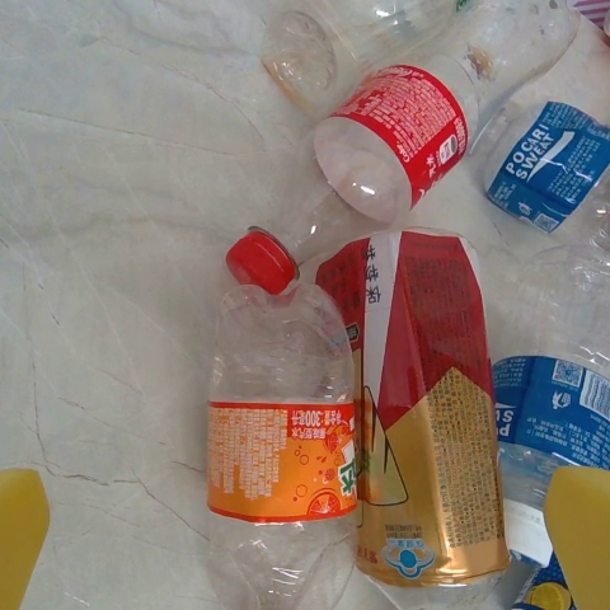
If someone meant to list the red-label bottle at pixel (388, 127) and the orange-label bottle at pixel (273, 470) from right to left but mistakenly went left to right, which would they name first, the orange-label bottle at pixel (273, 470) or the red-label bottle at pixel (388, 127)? the orange-label bottle
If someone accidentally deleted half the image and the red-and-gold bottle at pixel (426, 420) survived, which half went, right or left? left
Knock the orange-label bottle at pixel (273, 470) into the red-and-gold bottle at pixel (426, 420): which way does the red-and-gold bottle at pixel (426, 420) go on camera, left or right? right
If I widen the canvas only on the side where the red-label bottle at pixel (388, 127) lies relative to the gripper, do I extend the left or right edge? right
